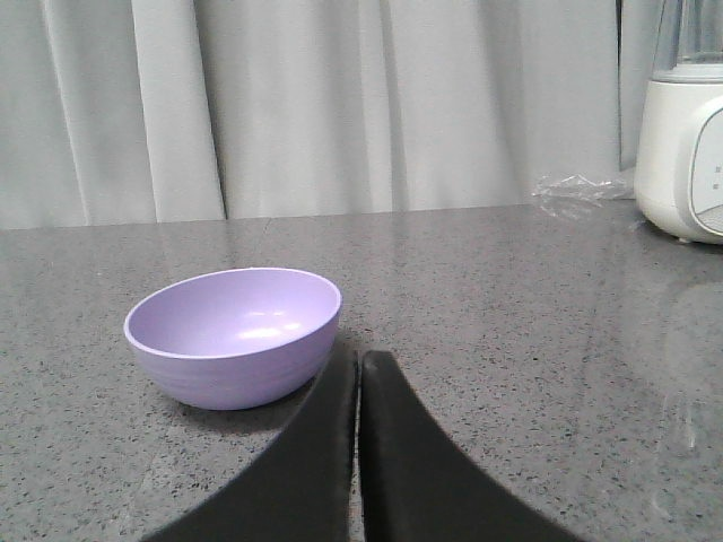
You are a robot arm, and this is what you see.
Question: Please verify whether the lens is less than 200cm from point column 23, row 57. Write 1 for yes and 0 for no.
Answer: 1

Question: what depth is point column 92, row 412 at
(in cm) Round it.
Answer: about 36cm

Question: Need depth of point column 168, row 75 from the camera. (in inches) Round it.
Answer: about 28in

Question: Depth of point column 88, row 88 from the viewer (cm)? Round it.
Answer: about 73cm

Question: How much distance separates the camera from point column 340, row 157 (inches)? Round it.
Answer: about 31in

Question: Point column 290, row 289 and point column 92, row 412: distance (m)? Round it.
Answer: about 0.15m

